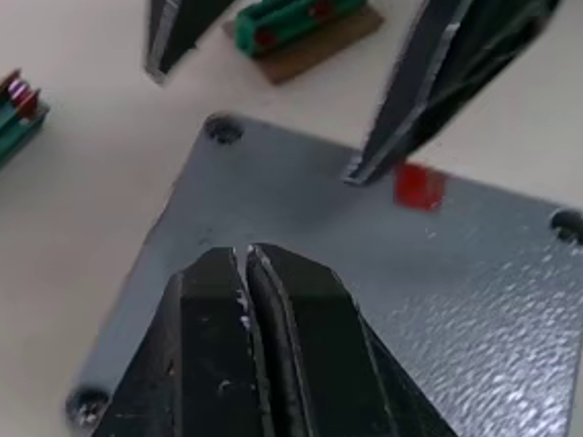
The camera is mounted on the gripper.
How far into the scene is pixel (344,209), counting from the camera? Tell me briefly.
Answer:
Its depth is about 15.0cm.
Checking: how far is pixel (524,374) from my camera right now? Tell me briefly.
Answer:
I'd estimate 13.8cm.
Depth check: which is nearer the camera, pixel (453,92) or pixel (221,384)? Tell me briefly.
Answer:
Pixel (221,384) is nearer the lens.
